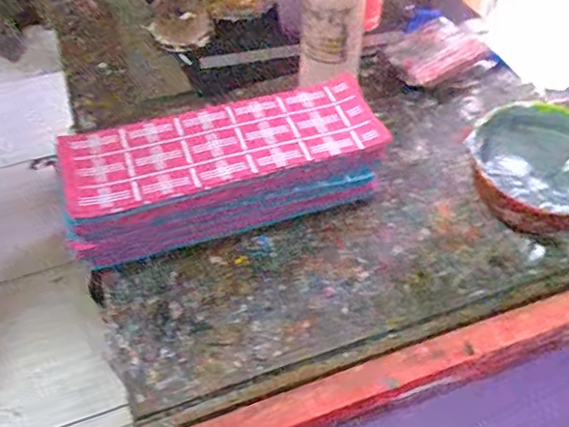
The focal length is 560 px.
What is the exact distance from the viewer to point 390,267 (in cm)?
64.0

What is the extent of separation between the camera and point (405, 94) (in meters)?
0.793

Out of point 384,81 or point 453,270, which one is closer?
point 453,270

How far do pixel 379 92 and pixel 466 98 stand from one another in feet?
0.415

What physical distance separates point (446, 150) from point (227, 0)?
42.8cm

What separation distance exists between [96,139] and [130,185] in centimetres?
6.2

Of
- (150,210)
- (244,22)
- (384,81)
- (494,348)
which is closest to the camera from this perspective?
(494,348)

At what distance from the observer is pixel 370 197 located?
0.689 m

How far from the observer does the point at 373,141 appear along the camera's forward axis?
638 mm

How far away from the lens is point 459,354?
52.7cm

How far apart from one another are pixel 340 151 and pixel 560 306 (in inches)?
10.98

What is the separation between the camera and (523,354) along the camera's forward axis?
21.89 inches

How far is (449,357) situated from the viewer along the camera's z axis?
1.728ft

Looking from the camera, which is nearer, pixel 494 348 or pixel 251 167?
pixel 494 348

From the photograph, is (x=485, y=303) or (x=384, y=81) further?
(x=384, y=81)

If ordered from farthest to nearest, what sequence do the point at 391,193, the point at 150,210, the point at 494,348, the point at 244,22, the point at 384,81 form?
the point at 244,22 > the point at 384,81 > the point at 391,193 > the point at 150,210 > the point at 494,348

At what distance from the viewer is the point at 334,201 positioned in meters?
0.678

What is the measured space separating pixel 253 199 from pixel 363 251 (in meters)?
0.140

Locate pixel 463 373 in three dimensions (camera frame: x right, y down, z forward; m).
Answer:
(0.170, 0.152, 0.535)

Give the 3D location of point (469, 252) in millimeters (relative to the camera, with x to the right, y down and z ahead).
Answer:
(215, 46, 654)

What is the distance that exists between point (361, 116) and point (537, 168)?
0.708ft

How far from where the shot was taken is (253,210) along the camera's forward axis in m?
0.646

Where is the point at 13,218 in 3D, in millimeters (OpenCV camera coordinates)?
(-274, 5, 568)
